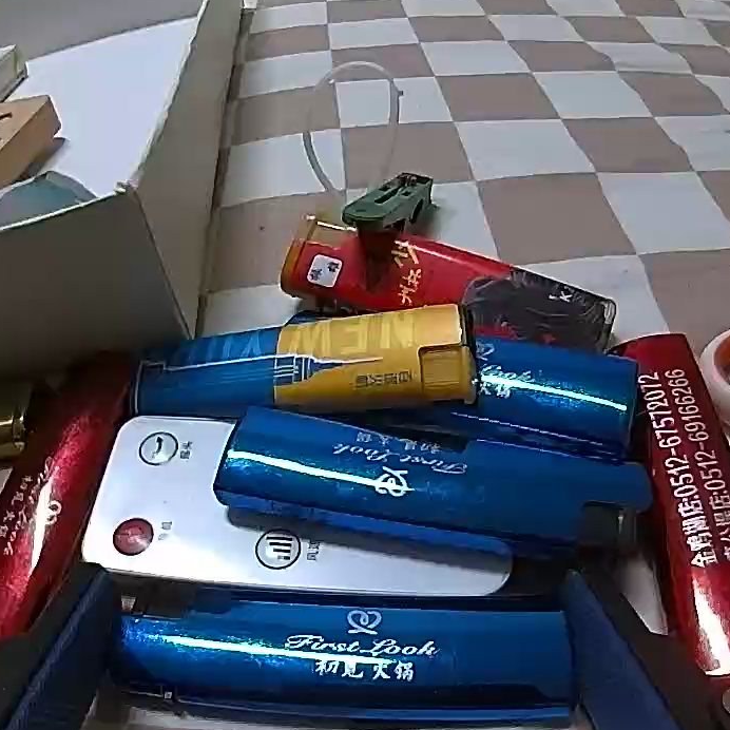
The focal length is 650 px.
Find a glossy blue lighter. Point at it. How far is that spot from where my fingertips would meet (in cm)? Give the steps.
Where the fingertips would meet: at (344, 577), depth ≈ 12.9 cm
Glossy blue lighter: at (469, 494), depth ≈ 11.3 cm
Ahead = object depth - fingertip depth = 11.3 - 12.9 = -1.6 cm
Right of the fingertips ≈ 2.2 cm
Down from the fingertips ≈ -1.9 cm
Distance = sqrt(ahead^2 + right^2 + down^2) = sqrt((-1.6)^2 + 2.2^2 + (-1.9)^2) = 3.3 cm
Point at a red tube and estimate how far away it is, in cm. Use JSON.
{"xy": [710, 556], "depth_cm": 9.8}
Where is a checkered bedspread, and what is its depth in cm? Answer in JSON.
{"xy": [663, 98], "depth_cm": 21.7}
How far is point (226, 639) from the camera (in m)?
0.104
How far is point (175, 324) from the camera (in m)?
0.152
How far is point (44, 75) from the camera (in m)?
0.295
